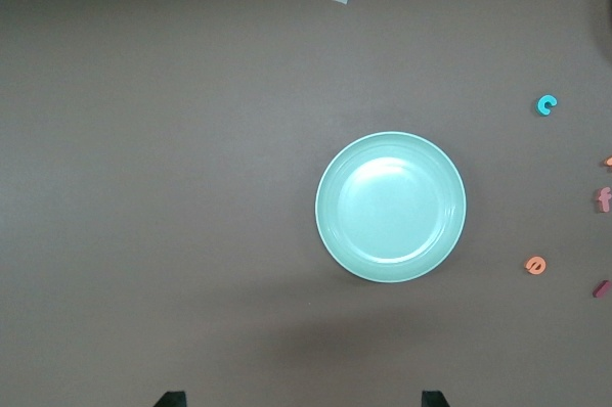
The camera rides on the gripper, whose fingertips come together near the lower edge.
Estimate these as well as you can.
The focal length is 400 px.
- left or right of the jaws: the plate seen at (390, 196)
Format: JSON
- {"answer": "right"}
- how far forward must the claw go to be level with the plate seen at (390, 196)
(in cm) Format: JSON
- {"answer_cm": 38.2}
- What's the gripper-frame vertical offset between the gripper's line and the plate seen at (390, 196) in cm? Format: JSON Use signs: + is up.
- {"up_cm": 10.1}
